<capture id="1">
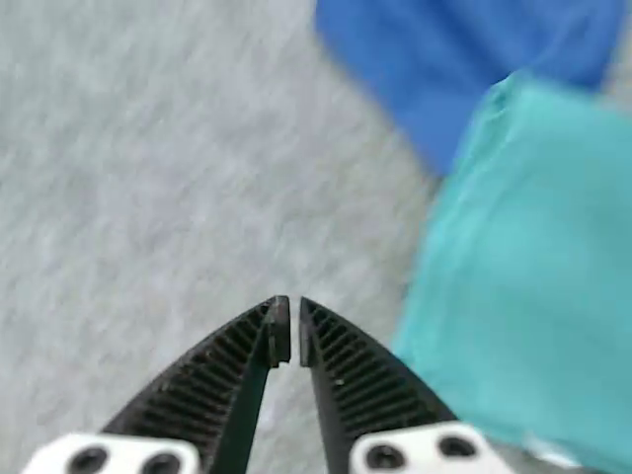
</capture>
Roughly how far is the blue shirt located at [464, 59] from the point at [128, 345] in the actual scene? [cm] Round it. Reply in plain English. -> It's about 20 centimeters.
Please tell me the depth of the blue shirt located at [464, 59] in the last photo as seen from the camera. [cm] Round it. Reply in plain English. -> It's about 18 centimeters away.
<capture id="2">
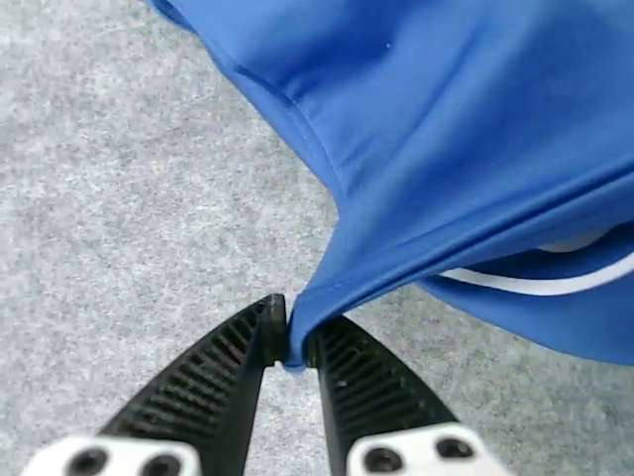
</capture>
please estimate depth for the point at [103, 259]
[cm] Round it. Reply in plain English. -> Close to 19 centimeters.
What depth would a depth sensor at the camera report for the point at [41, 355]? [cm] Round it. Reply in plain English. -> Somewhere near 21 centimeters.
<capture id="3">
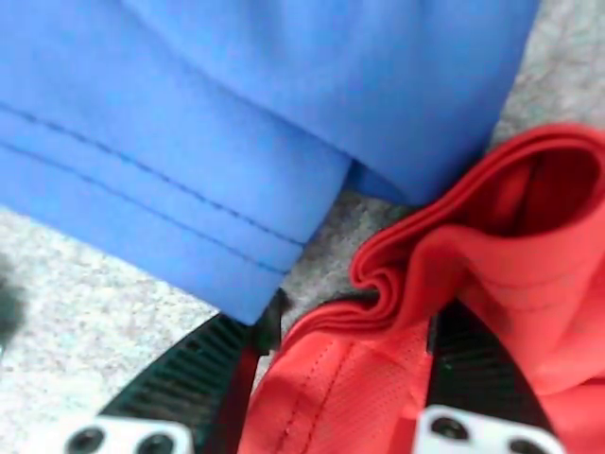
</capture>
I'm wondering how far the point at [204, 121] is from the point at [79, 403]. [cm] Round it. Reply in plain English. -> approx 11 centimeters
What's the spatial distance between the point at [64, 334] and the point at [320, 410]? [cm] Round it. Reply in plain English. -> Around 7 centimeters, point to point.
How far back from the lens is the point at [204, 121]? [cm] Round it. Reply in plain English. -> About 7 centimeters.
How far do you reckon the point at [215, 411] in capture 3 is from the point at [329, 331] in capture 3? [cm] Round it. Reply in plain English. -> It comes to 4 centimeters.
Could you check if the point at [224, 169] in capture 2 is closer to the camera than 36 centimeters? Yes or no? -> yes
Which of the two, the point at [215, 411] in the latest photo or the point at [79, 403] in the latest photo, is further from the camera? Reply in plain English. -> It's the point at [79, 403] in the latest photo.
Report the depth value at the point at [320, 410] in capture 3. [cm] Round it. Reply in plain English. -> 12 centimeters.
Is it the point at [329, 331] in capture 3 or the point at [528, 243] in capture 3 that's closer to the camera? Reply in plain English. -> That would be the point at [528, 243] in capture 3.
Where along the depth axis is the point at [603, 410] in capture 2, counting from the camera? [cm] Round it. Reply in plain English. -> That's 17 centimeters.
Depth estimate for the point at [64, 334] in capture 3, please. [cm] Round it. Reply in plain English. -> Its depth is about 12 centimeters.
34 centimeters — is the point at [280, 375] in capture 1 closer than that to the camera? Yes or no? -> yes
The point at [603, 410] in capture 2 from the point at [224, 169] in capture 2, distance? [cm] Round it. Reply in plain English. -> Estimated: 17 centimeters.
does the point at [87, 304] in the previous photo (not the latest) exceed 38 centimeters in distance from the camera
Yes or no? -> no
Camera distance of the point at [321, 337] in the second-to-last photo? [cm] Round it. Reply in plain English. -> Looks like 11 centimeters.
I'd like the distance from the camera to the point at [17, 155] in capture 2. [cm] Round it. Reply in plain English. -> Approximately 19 centimeters.
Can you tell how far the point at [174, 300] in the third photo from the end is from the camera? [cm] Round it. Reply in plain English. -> 21 centimeters.
